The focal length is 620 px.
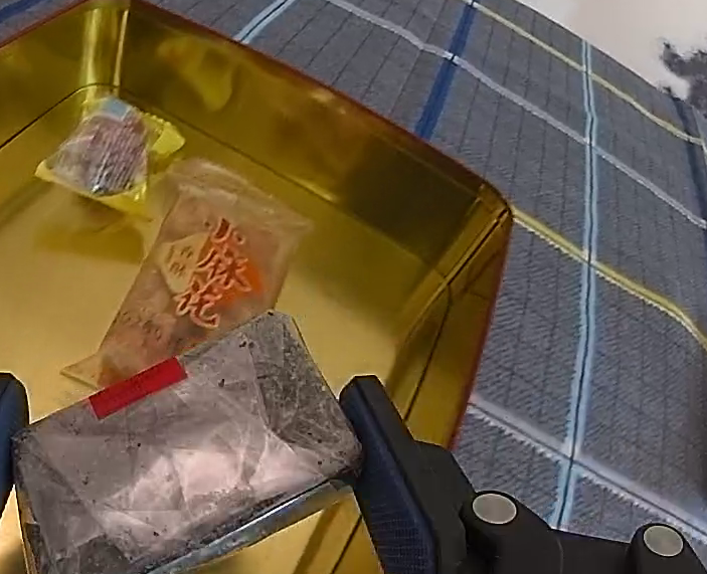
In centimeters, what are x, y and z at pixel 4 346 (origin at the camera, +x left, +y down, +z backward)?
(10.4, 2.0, -16.5)

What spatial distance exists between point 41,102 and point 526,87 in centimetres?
30.0

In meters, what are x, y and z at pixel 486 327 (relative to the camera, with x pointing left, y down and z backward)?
(-0.039, 0.012, -0.177)

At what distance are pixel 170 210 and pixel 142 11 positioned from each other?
82 millimetres

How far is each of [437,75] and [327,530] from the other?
262mm

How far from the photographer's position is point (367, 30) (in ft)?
1.151

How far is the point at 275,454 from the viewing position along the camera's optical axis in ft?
0.338

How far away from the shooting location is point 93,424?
3.89 inches

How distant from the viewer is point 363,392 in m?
0.110

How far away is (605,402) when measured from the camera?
9.84 inches

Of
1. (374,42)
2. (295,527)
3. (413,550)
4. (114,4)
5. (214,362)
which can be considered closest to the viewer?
(413,550)

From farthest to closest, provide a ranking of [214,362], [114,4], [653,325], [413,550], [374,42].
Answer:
1. [374,42]
2. [653,325]
3. [114,4]
4. [214,362]
5. [413,550]

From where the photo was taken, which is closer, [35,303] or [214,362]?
[214,362]

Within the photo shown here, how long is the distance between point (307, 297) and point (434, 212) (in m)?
0.055

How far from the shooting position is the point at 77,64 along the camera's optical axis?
0.212 meters

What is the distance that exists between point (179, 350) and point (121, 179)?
0.068m

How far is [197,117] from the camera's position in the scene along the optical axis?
0.762 ft

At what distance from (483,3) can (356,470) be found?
43.4cm

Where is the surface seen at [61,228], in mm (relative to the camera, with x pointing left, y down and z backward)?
(100, -19, -195)

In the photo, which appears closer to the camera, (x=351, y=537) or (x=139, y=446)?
(x=139, y=446)

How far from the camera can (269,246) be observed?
0.204 meters

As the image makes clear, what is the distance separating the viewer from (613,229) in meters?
0.327

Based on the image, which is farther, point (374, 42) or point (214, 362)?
point (374, 42)
